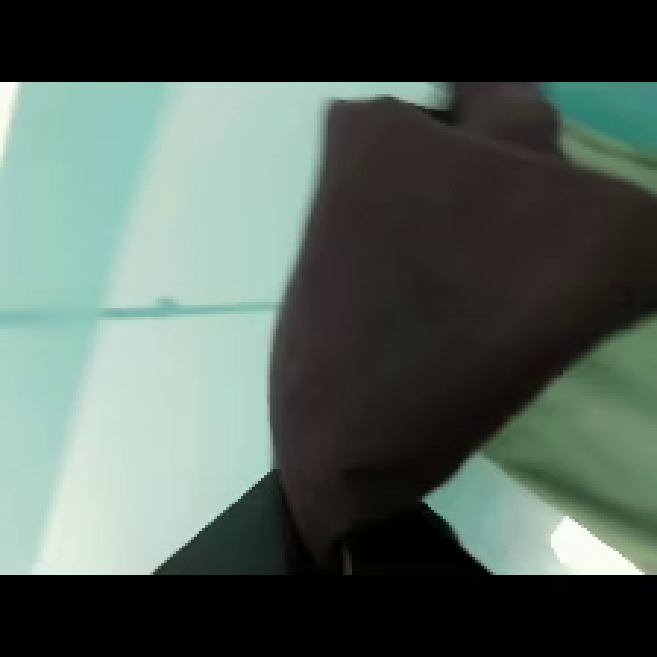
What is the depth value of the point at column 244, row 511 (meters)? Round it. Around 0.13 m.
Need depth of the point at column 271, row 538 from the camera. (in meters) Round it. 0.12 m.
